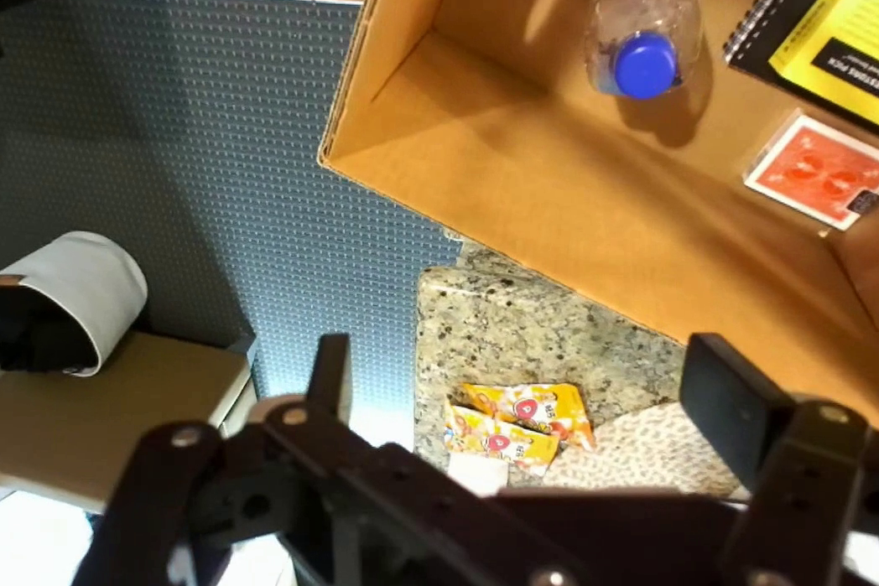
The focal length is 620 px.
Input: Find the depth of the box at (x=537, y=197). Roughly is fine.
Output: 14 inches.
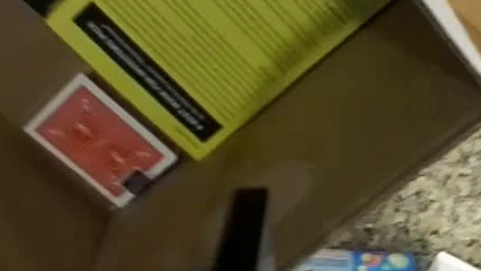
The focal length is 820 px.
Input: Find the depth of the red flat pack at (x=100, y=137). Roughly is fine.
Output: 23 inches.
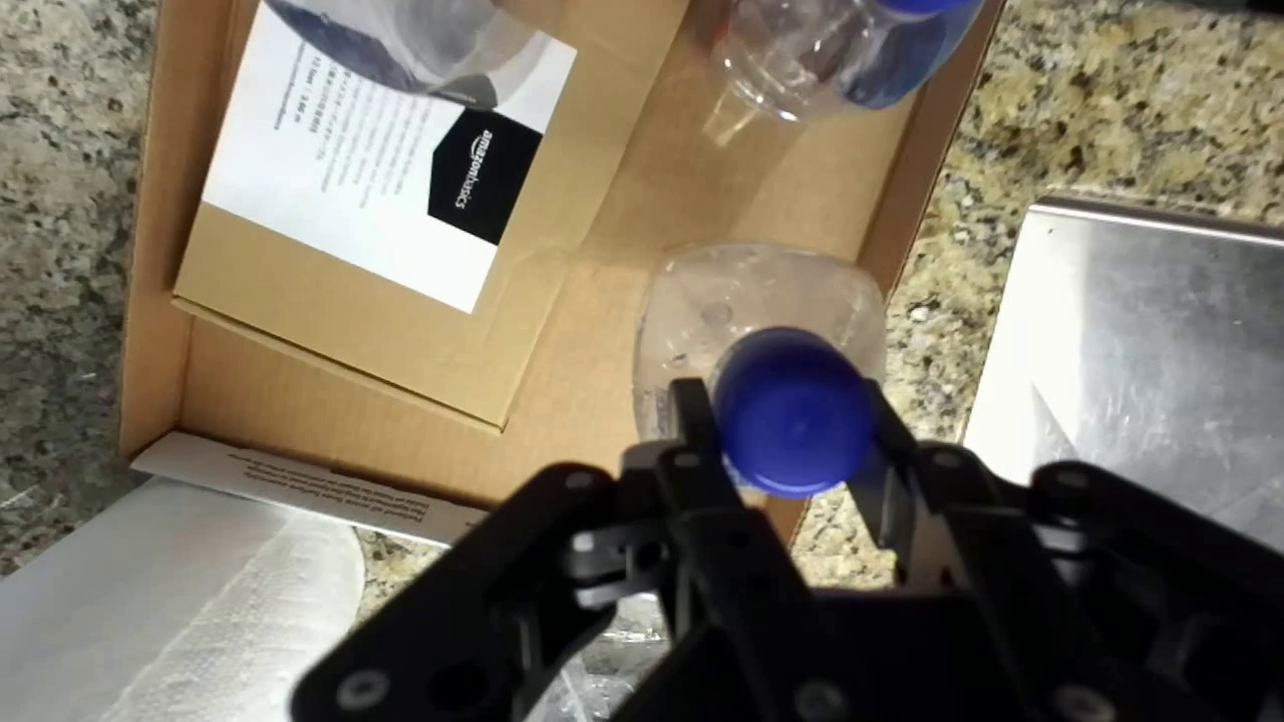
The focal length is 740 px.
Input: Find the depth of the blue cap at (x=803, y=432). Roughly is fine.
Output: 6 inches.
